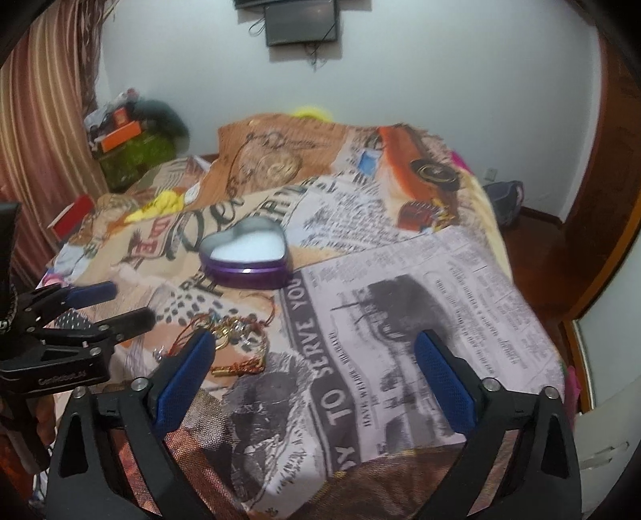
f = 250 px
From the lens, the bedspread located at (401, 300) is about 226 mm away.
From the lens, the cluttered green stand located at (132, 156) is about 1154 mm away.
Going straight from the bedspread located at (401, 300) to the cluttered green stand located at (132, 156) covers 1695 mm.
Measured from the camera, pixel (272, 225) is 294 mm away.
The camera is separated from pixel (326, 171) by 529 mm.
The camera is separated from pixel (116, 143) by 1031 mm.
